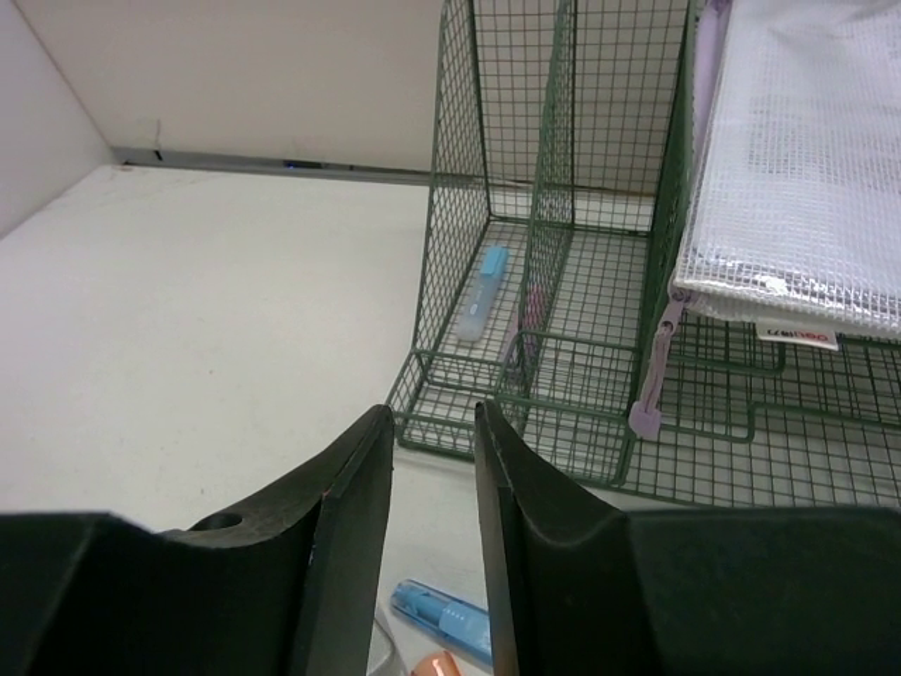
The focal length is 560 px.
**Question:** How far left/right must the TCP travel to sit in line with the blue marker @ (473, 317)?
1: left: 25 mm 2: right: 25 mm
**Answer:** 2

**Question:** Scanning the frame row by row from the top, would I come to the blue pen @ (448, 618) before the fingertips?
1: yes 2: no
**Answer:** 2

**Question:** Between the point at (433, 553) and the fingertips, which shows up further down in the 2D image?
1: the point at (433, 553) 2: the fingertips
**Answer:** 1

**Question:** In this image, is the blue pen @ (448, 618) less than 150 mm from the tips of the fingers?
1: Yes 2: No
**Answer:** 2

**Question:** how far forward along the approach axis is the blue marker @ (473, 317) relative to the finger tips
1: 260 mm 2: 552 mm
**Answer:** 1

